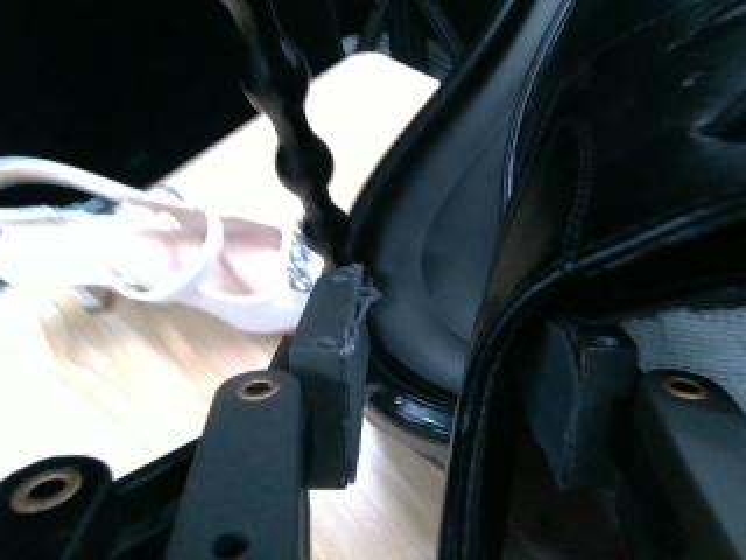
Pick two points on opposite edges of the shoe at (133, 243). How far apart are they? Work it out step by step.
Actual size: about 6.1 cm
Opposite edges: (124, 295), (144, 192)
Apparent size = sqrt((144 - 124)^2 + (295 - 192)^2) = 105 px
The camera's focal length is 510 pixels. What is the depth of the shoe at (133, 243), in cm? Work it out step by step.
Depth = focal length * actual size / apparent size = 510 * 6.1 / 105 = 29.6 cm
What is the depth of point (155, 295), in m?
0.271
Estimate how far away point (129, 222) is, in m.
0.302
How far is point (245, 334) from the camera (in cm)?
31.4
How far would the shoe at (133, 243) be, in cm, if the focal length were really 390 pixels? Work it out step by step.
Depth = focal length * actual size / apparent size = 390 * 6.1 / 105 = 22.7 cm
